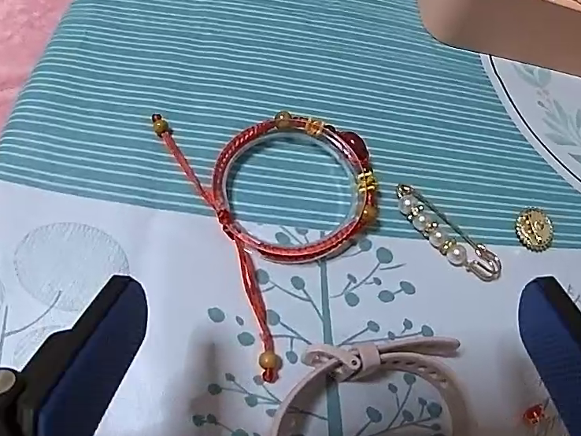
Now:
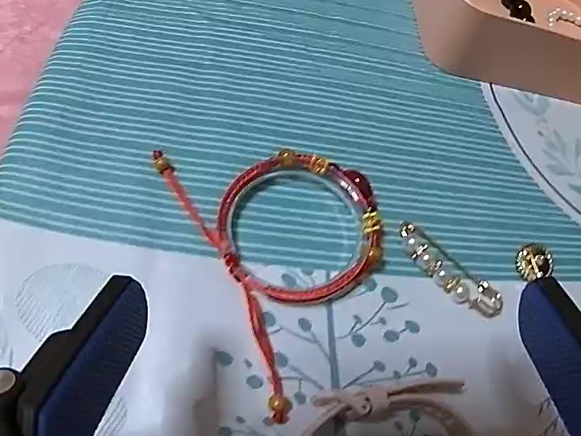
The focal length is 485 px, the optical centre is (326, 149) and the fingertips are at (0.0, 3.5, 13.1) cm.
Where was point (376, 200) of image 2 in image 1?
[371, 162]
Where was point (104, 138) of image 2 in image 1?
[104, 103]
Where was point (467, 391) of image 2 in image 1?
[463, 353]
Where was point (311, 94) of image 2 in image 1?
[310, 63]
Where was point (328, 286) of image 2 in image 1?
[322, 244]
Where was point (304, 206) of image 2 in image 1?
[299, 167]
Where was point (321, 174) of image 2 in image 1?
[317, 136]
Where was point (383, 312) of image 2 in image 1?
[377, 273]
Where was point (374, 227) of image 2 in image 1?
[368, 187]
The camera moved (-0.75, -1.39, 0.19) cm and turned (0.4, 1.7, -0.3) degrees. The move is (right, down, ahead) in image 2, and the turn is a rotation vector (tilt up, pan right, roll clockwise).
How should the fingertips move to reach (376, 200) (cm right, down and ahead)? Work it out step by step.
Same point in image 1: (371, 162)
Lens distortion: small
Without the rotation = (371, 162) rotated by (-0.4, -1.7, 0.3) degrees = (356, 166)
Shift in y = 166 - 200 = -34 px
Pixels from centre = 166 - 149 = 17 px
Depth = (focal length * move down - pixels from centre * move ahead) / shift = (485 * (-1.39) - 17 * 0.19) / (-34) = (-674.15 - 3.23) / (-34) = -677.38 / (-34) = 19.9 cm
Right of the camera = (x - centre x) * depth / focal length = (376 - 326) * 19.9 / 485 = 2.1 cm
Down from the camera = (y - centre y) * depth / focal length = (200 - 149) * 19.9 / 485 = 2.1 cm
From the fingertips = (right, down, depth) - fingertips = (2.1, 2.1, 19.9) - (0.0, 3.5, 13.1) = (2.1, -1.4, 6.8) cm
Would closing now pinch that exact spot? no
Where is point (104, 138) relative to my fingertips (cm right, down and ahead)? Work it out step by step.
Same point in image 1: (104, 103)
Lens distortion: too large to triangulate
Estimated depth: about 18.7 cm
Right of the camera: about -9.3 cm
Down from the camera: about -0.5 cm
From the fingertips = (right, down, depth) - fingertips = (-9.3, -0.5, 18.7) - (0.0, 3.5, 13.1) = (-9.3, -4.0, 5.6) cm
Would closing now pinch that exact spot? no
